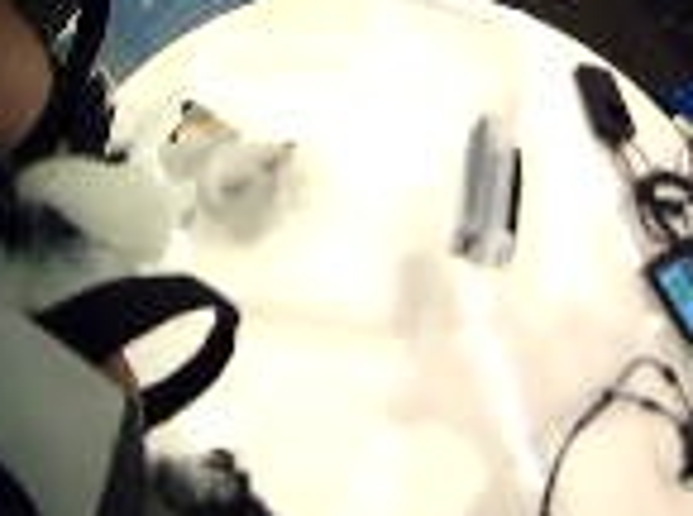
Query: Hey, which is nearer the camera, the spot at pixel (690,274) or the spot at pixel (652,169)?
Result: The spot at pixel (690,274).
Query: Depth reading at the spot at pixel (609,164)?
Result: 17.9 inches.
Query: Of the two, the spot at pixel (528,446) and the spot at pixel (661,217), which one is farther back?
Result: The spot at pixel (661,217).
Query: Depth reading at the spot at pixel (671,327)?
Result: 14.3 inches.
